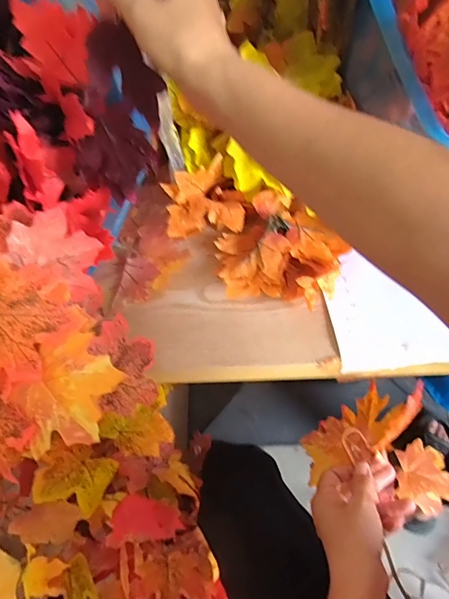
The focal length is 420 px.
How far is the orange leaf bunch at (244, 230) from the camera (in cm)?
46.5
